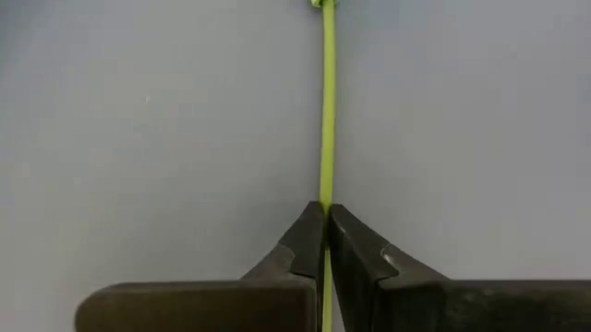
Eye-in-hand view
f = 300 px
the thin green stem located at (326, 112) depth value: 11.5 centimetres
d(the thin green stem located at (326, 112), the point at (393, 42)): 4.0 centimetres
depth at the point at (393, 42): 11.8 centimetres
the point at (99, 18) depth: 11.4 centimetres
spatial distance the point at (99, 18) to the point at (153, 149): 5.6 centimetres
